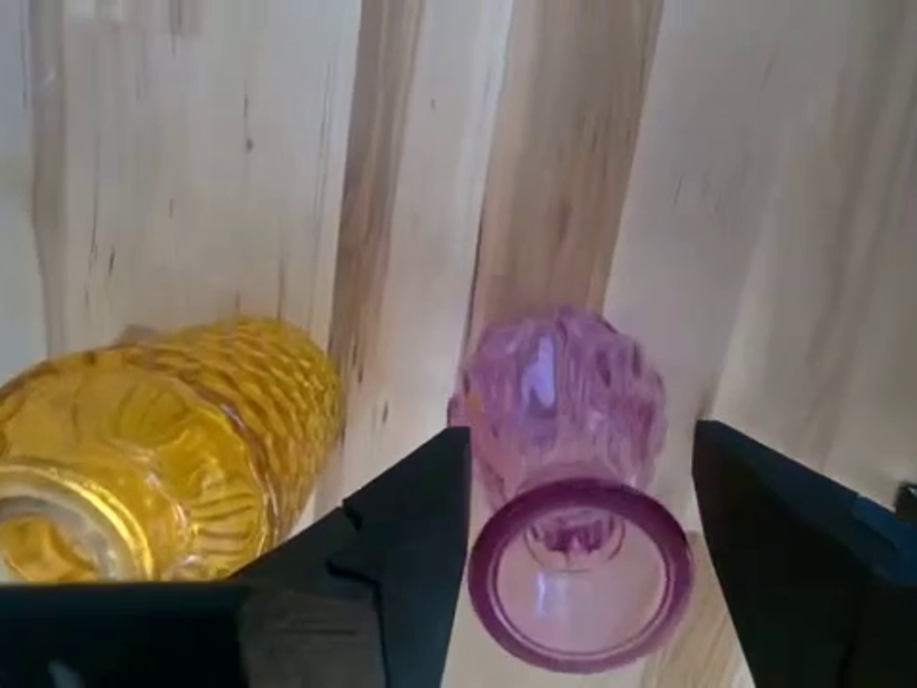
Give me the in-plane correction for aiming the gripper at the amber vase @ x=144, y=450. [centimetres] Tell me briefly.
Slide 8.9 centimetres to the left and 0.9 centimetres down.
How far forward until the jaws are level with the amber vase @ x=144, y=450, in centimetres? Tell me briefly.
1.5 centimetres ahead.
